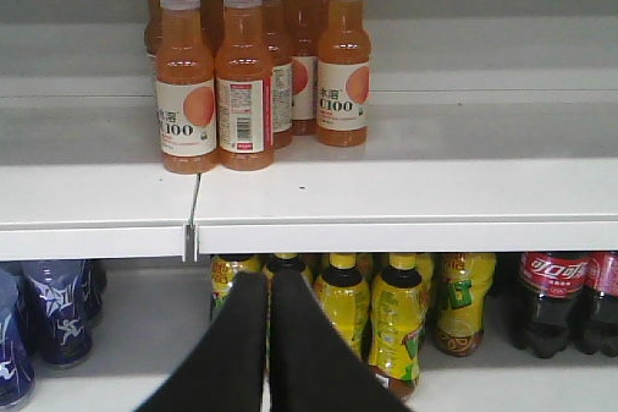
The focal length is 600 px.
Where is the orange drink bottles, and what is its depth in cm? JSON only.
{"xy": [246, 75], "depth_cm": 63.2}
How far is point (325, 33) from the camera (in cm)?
70.4
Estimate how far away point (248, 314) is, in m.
0.096
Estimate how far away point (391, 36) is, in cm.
85.2
